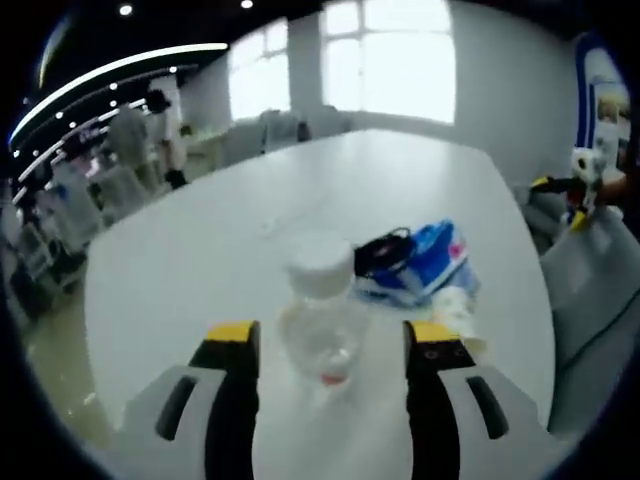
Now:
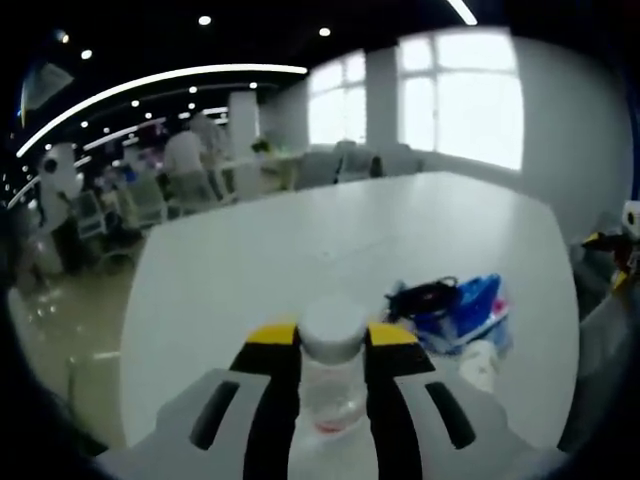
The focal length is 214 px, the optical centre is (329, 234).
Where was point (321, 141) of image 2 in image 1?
[245, 115]
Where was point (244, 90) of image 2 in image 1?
[164, 76]
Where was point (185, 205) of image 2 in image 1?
[119, 210]
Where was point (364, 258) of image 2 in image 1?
[306, 223]
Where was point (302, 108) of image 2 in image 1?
[223, 84]
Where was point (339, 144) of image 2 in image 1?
[263, 115]
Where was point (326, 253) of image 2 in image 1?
[266, 225]
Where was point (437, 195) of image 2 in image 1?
[369, 151]
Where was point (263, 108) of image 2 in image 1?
[183, 90]
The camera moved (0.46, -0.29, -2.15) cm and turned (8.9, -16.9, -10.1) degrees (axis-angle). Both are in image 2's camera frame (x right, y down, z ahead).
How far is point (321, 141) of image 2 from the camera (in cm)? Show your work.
Match in image 1: (245, 115)
Lens distortion: too large to triangulate
Estimated depth ≈ 406.3 cm
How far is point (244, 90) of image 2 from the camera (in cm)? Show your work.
Match in image 1: (164, 76)
Lens distortion: too large to triangulate
Estimated depth ≈ 421.0 cm
